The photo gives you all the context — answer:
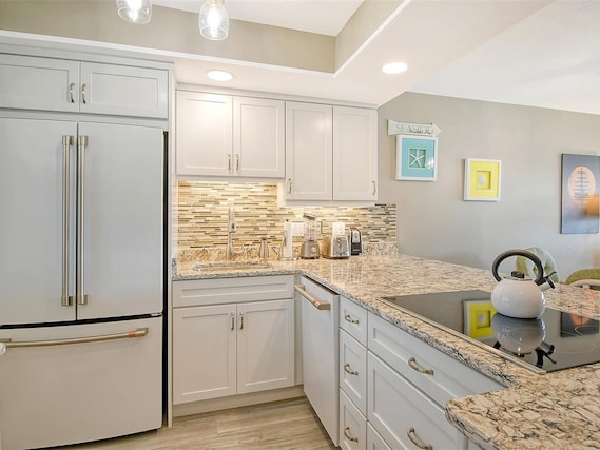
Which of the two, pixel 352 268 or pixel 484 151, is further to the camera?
pixel 484 151

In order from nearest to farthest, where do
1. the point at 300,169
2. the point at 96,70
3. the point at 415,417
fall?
the point at 415,417, the point at 96,70, the point at 300,169

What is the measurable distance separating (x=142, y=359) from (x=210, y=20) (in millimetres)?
1772

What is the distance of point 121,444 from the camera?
1.95m

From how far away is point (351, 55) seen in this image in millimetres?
1998

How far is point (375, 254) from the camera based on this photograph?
3.00 metres

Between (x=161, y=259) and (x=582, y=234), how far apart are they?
4.39m

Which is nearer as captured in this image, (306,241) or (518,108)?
(306,241)

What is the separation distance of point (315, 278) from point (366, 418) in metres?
0.78

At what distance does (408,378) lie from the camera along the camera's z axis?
1.16 m

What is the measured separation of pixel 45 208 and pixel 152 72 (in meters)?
0.94

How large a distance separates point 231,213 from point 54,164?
1.13 m

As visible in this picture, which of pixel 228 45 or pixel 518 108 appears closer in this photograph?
pixel 228 45

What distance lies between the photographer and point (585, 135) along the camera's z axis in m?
3.80

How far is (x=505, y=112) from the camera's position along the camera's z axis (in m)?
3.47

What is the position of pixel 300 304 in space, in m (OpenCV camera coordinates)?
(0.00, 0.53, 2.29)

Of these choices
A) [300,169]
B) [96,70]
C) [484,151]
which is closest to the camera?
[96,70]

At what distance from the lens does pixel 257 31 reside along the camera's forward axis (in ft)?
6.92

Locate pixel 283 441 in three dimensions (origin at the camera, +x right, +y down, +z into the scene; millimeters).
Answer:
(-92, 1216, 1936)

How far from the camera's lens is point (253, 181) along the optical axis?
2.54 metres

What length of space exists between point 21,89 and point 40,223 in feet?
2.34

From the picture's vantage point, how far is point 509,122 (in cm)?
349

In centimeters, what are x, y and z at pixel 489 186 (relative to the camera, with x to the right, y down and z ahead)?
(193, -40, 342)
